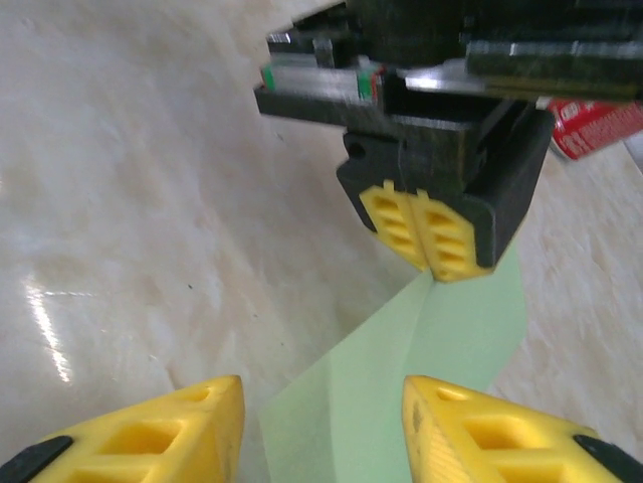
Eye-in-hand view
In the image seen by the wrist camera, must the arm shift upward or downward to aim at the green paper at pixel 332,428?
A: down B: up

A

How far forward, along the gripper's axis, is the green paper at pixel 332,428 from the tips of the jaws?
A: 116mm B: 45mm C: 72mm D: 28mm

B

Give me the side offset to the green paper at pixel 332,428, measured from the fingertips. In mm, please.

Right by 4mm

